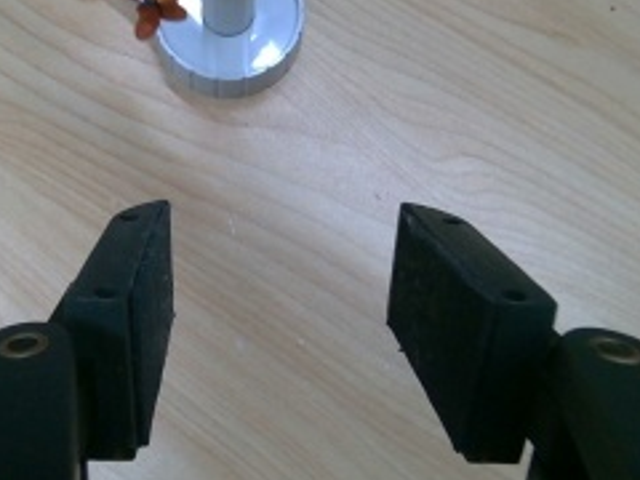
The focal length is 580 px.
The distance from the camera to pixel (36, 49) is 214mm.
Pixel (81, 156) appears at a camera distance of 211mm.
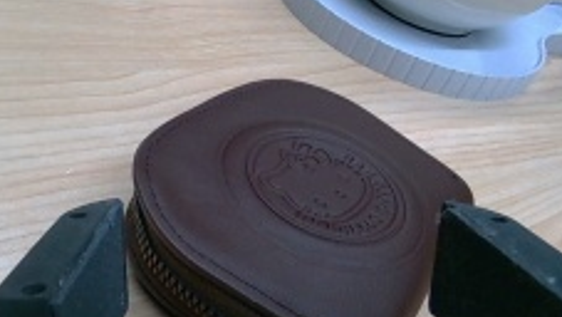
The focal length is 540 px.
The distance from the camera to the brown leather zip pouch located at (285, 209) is 145mm.
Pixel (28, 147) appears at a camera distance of 170mm.
